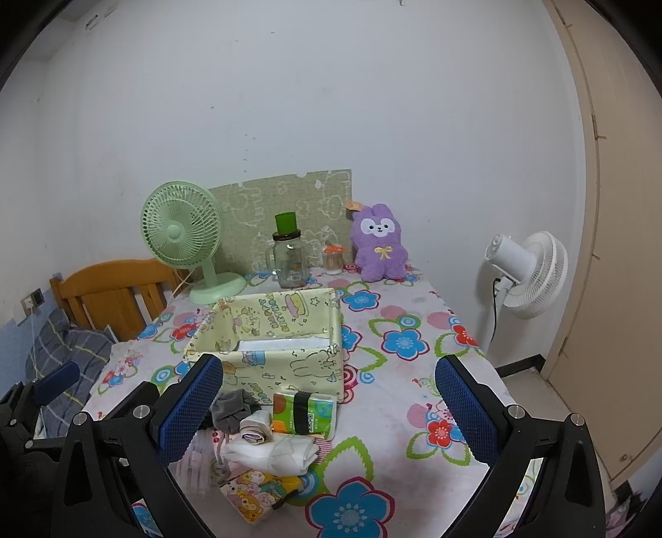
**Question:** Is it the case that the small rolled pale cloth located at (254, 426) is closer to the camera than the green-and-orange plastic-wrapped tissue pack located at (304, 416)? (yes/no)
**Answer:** yes

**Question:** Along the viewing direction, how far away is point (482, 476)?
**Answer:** about 17.3 centimetres

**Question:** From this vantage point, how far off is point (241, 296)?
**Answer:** about 40.6 centimetres

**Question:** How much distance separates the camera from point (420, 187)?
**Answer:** about 69.1 centimetres

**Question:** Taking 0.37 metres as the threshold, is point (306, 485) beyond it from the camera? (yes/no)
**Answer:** no

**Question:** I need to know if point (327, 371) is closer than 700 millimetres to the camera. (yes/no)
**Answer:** yes

